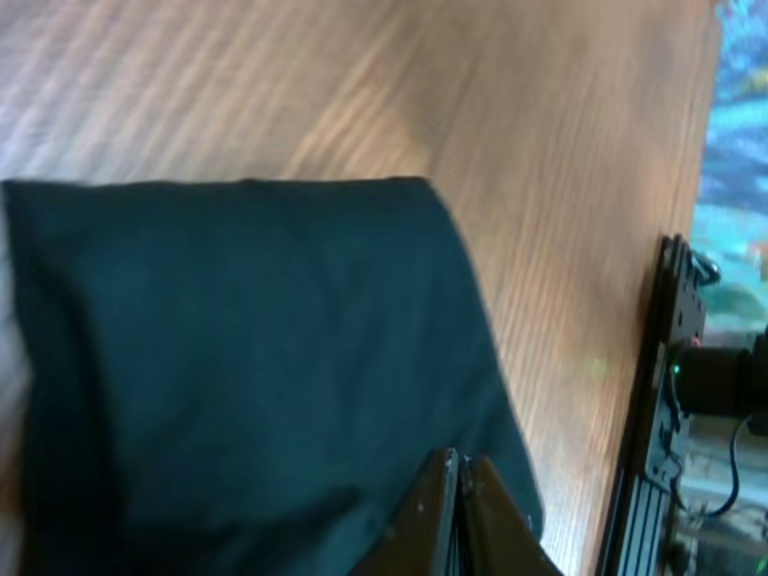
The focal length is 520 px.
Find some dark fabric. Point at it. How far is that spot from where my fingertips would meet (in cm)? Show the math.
Where the fingertips would meet: at (455, 473), depth: about 9.5 cm
Dark fabric: at (255, 322), depth: about 21.2 cm
Ahead = object depth - fingertip depth = 21.2 - 9.5 = 11.7 cm
Right of the fingertips: about -8.3 cm
Down from the fingertips: about -2.0 cm
Straight-line distance = sqrt(ahead^2 + right^2 + down^2) = sqrt(11.7^2 + (-8.3)^2 + (-2.0)^2) = 14.5 cm
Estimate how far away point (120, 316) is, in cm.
17.8
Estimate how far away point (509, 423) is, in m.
0.350
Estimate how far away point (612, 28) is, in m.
0.507
